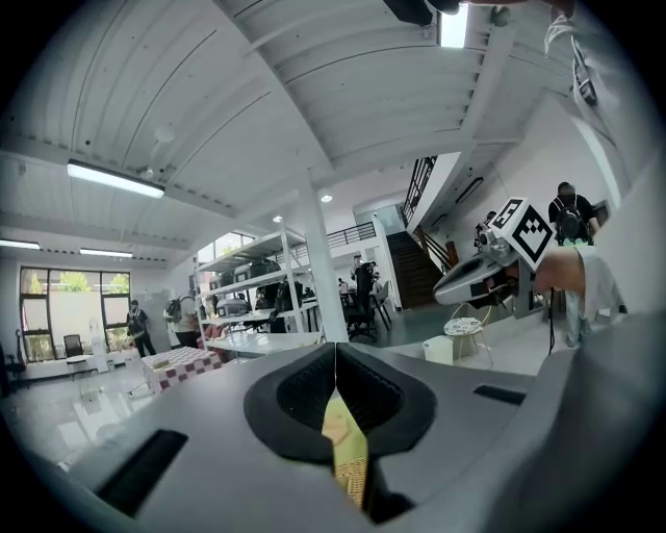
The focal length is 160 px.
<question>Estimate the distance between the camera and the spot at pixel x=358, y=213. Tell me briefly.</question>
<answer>Roughly 8.21 m from the viewpoint.</answer>
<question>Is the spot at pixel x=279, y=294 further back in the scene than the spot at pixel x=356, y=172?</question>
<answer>no</answer>
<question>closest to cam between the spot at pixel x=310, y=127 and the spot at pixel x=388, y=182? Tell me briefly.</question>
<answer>The spot at pixel x=310, y=127 sits closer.</answer>
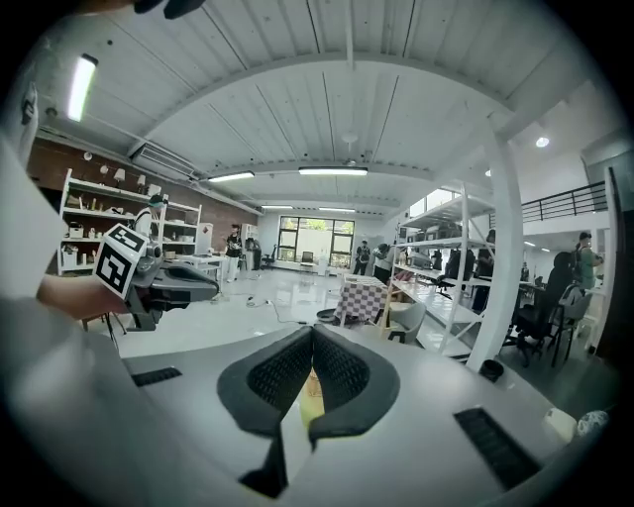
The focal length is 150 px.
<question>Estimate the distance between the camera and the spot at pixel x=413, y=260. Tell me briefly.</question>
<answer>Roughly 2.14 m from the viewpoint.</answer>
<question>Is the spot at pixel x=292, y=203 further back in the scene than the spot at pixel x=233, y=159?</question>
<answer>yes</answer>
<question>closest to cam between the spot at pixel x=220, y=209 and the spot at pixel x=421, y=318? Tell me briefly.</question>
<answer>The spot at pixel x=421, y=318 sits closer.</answer>
